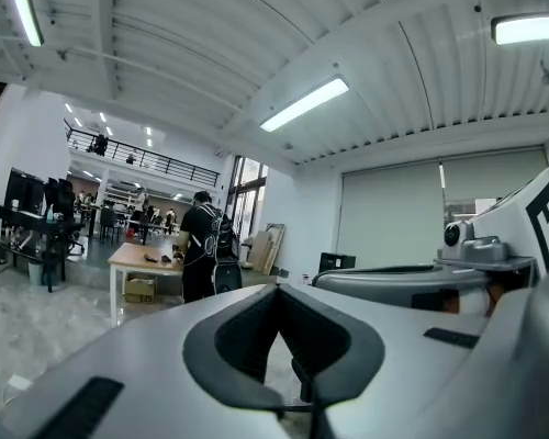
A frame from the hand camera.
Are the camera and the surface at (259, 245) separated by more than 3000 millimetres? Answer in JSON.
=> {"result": true}
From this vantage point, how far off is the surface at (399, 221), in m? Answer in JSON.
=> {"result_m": 2.281}
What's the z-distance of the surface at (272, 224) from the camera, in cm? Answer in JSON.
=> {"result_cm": 426.7}
